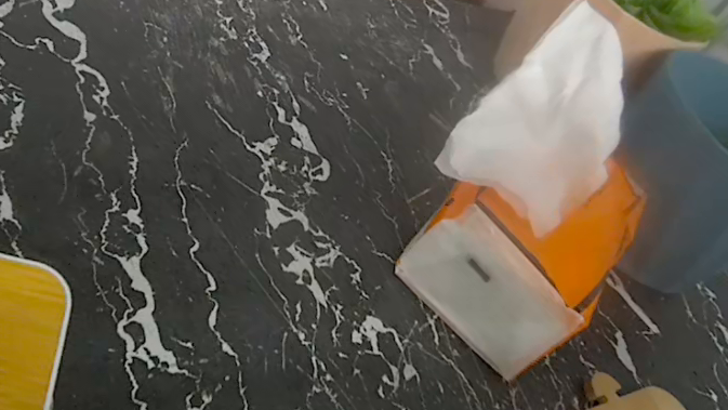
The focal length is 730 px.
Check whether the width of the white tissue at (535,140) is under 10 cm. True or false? true
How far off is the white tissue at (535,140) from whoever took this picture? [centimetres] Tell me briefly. About 43.3 cm.
